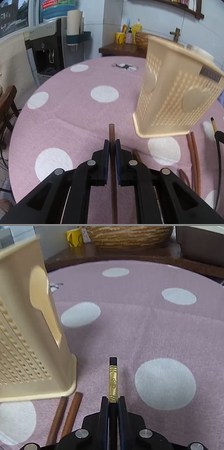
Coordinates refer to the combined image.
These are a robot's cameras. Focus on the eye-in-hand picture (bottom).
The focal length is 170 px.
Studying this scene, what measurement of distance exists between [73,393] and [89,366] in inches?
1.58

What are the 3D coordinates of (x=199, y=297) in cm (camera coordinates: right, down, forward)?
(17.3, -8.5, 29.3)

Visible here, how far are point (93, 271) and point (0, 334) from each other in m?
0.388

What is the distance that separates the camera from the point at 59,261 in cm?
62.4

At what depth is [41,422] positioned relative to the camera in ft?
0.494

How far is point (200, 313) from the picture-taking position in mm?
255

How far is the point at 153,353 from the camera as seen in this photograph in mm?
203

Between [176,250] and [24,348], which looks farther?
[176,250]

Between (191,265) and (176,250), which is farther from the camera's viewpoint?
(176,250)

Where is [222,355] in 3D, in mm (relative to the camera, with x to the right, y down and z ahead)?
(149, 19, 186)

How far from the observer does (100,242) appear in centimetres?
58.6

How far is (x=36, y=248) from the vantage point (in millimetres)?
106

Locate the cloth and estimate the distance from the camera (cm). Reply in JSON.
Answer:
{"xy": [206, 325], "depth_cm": 23.1}

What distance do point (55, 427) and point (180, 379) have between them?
0.144 metres

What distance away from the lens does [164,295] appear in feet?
1.001

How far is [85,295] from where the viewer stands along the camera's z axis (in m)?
0.336

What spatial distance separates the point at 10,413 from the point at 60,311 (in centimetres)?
20.2

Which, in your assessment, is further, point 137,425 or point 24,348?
point 24,348
